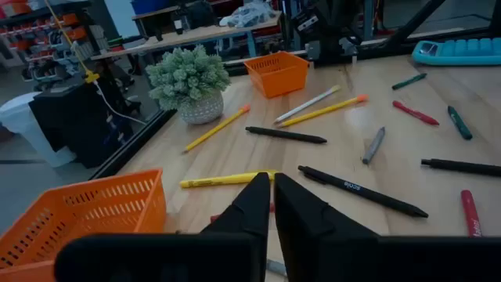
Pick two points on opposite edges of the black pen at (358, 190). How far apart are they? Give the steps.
Actual size ≈ 14.2 cm
Endpoints: (298, 169), (427, 216)
Apparent size = √((427 − 298)² + (216 − 169)²) = 137 px
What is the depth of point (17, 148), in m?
2.843
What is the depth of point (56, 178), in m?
2.101
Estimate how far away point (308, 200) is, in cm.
7.8
